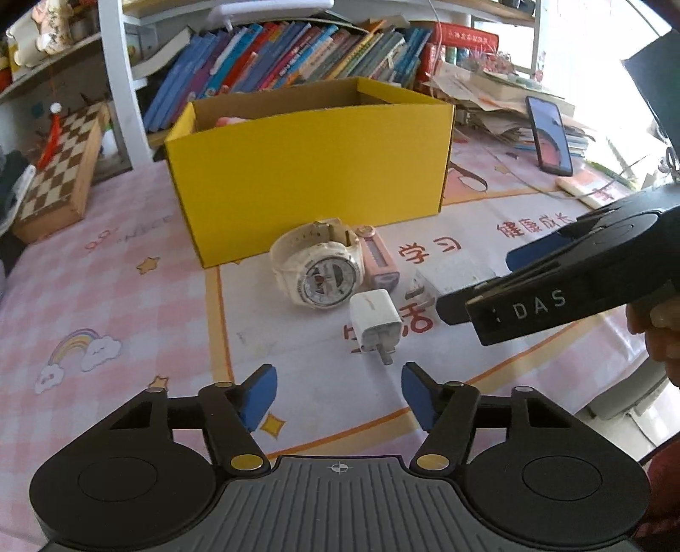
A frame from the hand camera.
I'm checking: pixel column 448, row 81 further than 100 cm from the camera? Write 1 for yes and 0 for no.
0
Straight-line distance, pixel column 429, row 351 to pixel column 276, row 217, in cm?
About 15.7 cm.
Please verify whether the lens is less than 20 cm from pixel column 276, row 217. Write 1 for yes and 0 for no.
0
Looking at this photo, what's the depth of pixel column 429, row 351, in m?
Approximately 0.198 m.
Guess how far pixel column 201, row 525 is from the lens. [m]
It's 0.040 m away.
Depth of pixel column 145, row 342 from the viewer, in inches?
Approximately 8.0 in.
